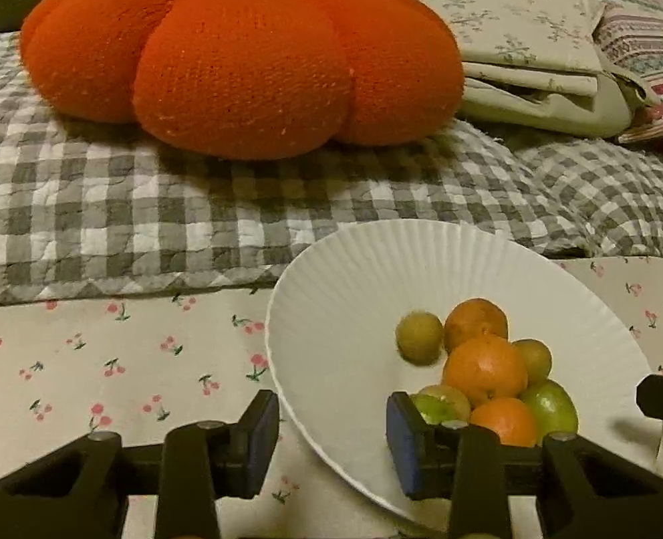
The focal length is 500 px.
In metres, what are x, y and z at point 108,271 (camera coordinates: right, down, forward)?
(-0.125, 0.001, 0.260)

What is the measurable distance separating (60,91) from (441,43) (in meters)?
0.258

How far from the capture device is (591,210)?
43.0 centimetres

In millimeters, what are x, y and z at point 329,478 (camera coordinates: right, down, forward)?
(-1, 92, 206)

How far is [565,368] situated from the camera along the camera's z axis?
262 mm

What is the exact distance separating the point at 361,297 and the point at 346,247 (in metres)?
0.032

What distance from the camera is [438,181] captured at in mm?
358

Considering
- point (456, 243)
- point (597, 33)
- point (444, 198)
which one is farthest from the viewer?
point (597, 33)

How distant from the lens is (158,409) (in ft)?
0.717

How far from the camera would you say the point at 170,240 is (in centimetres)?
27.5

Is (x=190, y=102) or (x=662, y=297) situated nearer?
(x=190, y=102)

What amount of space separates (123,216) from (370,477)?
0.648 feet

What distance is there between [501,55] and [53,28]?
43.5 cm

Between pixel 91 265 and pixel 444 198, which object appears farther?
pixel 444 198

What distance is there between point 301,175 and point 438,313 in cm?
12.6

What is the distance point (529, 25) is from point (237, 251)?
454 mm

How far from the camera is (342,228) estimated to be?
0.310 metres

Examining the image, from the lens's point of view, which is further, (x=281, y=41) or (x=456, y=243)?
(x=456, y=243)

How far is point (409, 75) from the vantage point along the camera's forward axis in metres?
0.302

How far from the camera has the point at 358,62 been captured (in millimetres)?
287

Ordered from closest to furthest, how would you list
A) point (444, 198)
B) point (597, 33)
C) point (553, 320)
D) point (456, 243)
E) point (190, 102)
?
point (190, 102)
point (553, 320)
point (456, 243)
point (444, 198)
point (597, 33)

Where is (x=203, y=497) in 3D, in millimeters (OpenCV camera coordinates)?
(-21, 37, 73)

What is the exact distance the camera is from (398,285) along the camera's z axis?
29.0cm
